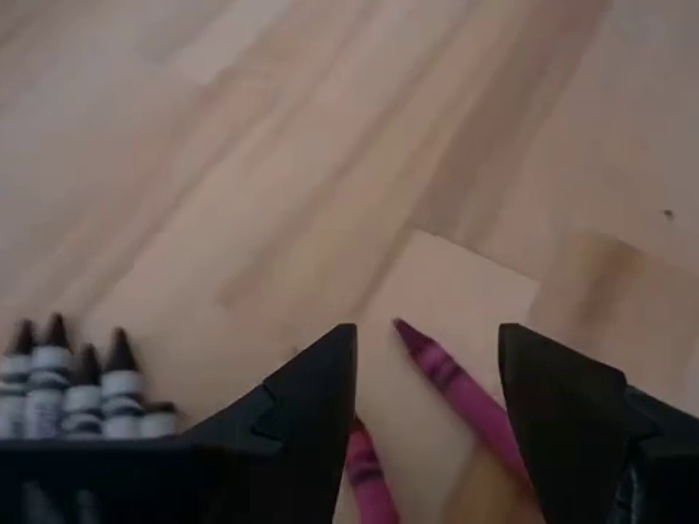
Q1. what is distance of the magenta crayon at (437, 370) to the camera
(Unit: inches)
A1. That's 5.1 in.

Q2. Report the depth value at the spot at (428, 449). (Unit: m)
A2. The camera is 0.122 m from the spot at (428, 449).

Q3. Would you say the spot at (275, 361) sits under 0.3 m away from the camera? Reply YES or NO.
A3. YES

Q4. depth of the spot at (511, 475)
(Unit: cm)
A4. Around 11.7 cm.

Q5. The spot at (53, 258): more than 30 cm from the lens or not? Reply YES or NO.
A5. NO

